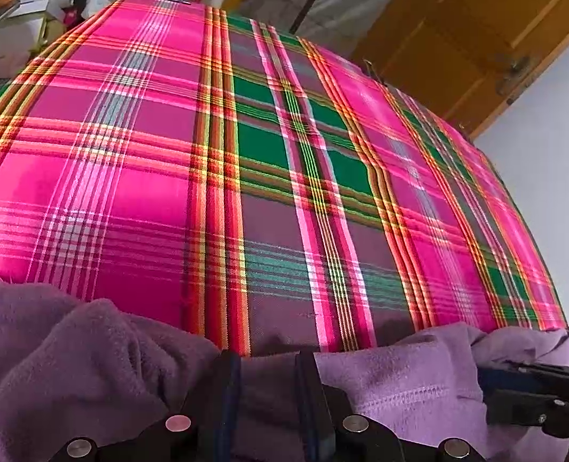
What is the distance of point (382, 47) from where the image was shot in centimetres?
149.8

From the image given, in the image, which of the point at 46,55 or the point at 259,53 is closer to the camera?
the point at 46,55

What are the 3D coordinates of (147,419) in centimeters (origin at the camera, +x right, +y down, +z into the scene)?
(-4.5, 6.0, 8.8)

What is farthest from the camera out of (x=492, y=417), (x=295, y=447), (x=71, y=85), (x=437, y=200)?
(x=437, y=200)

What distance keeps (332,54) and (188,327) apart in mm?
484

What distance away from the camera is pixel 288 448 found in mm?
97

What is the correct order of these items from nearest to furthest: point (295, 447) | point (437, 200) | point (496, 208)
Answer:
point (295, 447)
point (437, 200)
point (496, 208)

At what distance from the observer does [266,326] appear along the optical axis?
14.8 centimetres

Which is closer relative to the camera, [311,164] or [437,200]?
[311,164]

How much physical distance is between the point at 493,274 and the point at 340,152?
0.697 feet

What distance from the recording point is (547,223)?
898mm

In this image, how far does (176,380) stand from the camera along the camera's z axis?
0.323 feet

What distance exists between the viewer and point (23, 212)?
4.73 inches

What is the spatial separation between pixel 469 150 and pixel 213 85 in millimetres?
516

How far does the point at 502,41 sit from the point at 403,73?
54.5cm

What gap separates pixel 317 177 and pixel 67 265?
0.171 m

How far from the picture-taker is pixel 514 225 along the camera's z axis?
18.10 inches

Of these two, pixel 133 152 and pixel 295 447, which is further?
pixel 133 152

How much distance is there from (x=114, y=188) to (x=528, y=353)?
29.3 cm

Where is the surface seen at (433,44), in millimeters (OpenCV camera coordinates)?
(645, -836, 1168)

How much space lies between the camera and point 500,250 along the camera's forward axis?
354 millimetres

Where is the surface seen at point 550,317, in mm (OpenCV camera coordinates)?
(394, 109, 355)

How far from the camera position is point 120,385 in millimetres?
88
